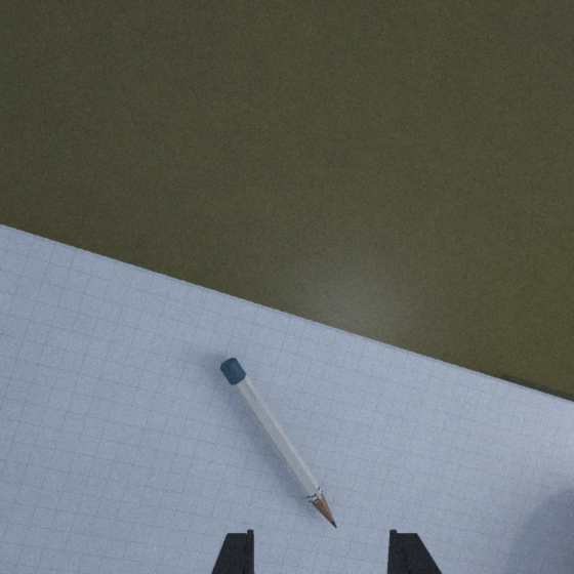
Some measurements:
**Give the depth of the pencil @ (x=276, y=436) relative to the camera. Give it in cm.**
27.3 centimetres

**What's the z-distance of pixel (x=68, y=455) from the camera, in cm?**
25.2 centimetres

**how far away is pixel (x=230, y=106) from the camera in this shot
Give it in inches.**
37.4 inches

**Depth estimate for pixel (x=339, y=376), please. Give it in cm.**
29.3 centimetres

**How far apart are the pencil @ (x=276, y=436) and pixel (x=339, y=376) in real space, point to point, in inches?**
1.9 inches

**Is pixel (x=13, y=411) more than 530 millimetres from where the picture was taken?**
no

